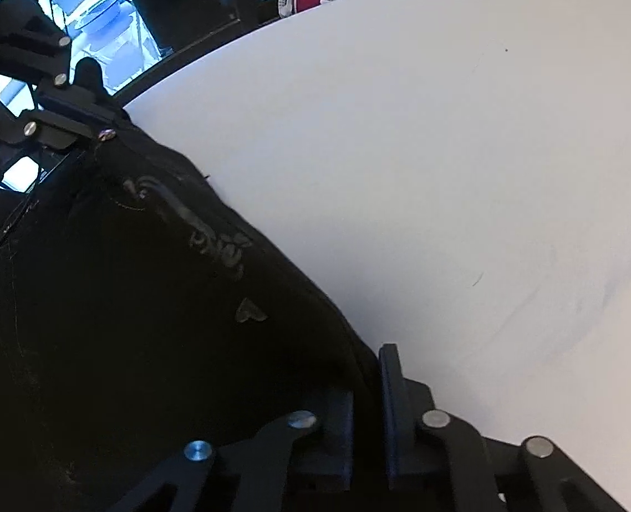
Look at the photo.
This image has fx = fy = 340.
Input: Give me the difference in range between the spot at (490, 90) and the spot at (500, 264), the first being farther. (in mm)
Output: 48 mm
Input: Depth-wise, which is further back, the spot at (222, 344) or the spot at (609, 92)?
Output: the spot at (609, 92)
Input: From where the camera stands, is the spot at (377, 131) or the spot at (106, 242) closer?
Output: the spot at (106, 242)
